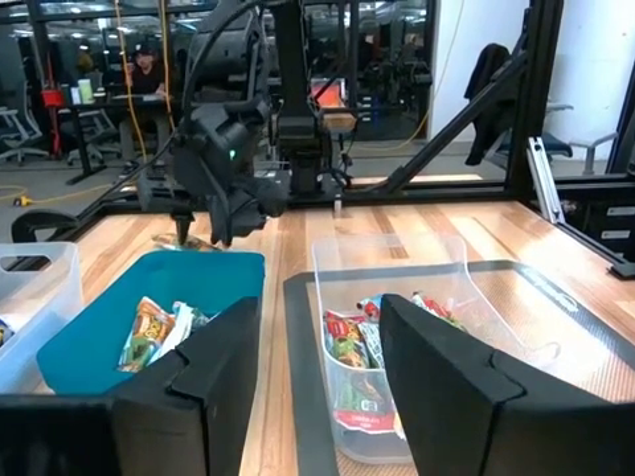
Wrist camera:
As far as I can tell, the point at (70, 275) is fifteen inches from the camera.
Relative to the camera, the point at (267, 68) sits at a depth of seventeen inches.
As far as I can tell, the point at (271, 369) is fifteen inches from the camera.
